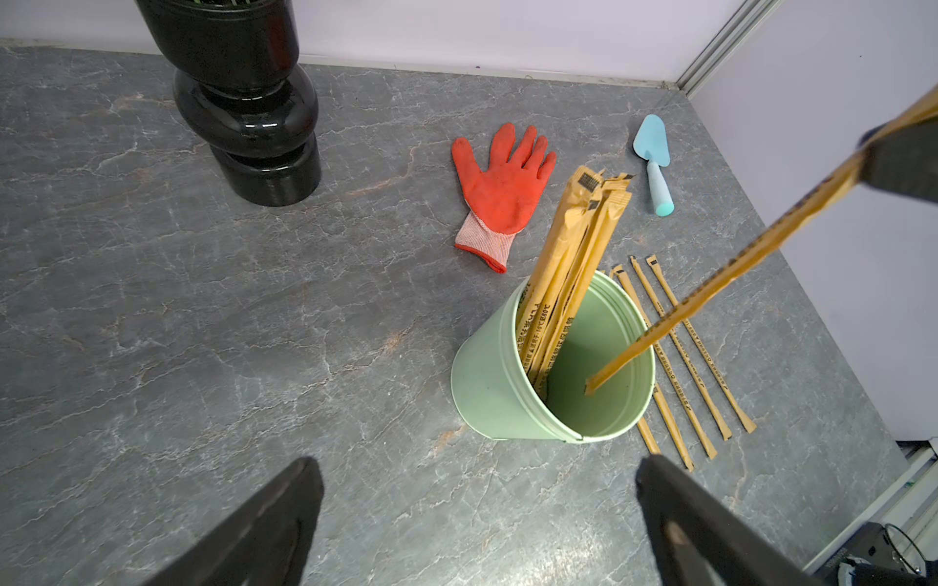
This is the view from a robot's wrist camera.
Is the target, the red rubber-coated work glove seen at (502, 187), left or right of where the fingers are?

right

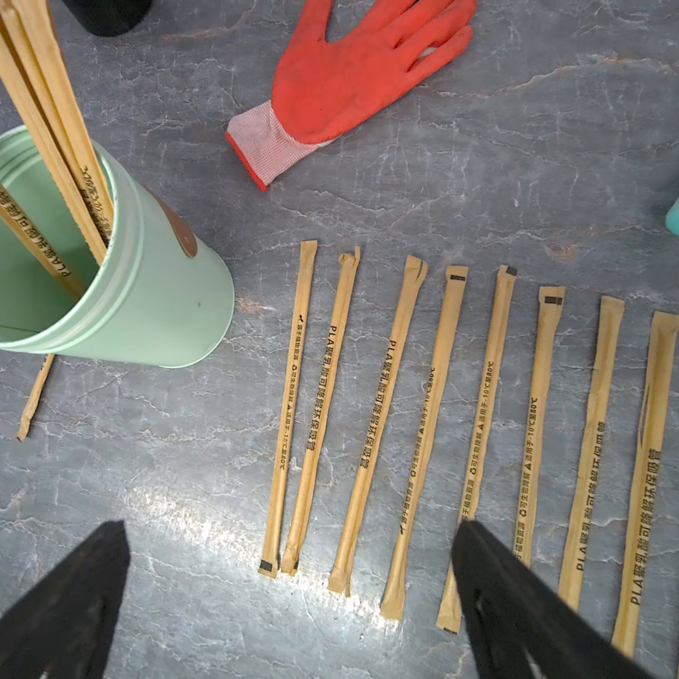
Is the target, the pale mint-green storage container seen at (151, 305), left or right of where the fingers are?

left

